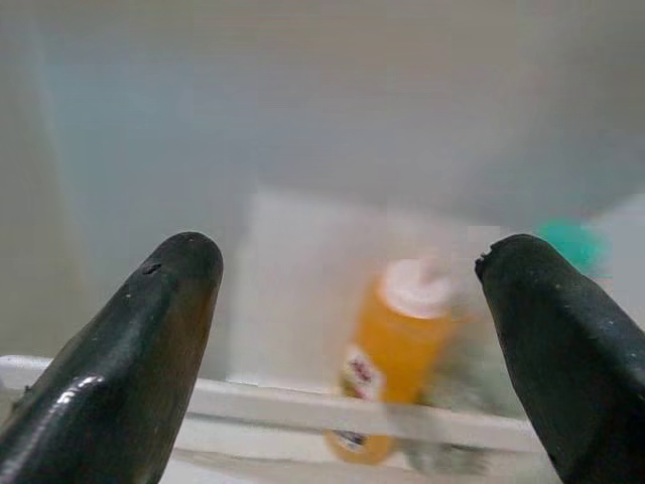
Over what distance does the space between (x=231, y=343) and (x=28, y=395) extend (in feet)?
0.71

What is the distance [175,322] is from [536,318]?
6.6 centimetres

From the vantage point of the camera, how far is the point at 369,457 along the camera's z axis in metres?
0.24

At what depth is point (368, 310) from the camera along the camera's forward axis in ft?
0.69

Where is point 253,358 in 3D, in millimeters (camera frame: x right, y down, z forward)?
(-47, 81, 274)

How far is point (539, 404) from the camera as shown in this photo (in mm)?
77

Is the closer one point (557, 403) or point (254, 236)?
point (557, 403)

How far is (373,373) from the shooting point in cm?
22.0

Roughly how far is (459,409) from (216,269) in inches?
7.93

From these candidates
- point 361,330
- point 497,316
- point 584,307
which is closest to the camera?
point 584,307

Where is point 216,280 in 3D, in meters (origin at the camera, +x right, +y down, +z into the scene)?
(-0.025, 0.010, 0.095)

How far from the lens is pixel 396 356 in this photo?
20.8 centimetres

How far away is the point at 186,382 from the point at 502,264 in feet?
0.23

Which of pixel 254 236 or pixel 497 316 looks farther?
pixel 254 236

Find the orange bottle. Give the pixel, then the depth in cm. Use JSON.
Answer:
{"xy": [392, 353], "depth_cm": 20.8}

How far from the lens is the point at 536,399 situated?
7.7cm

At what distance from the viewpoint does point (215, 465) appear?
240 mm

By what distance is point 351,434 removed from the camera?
23.2 centimetres
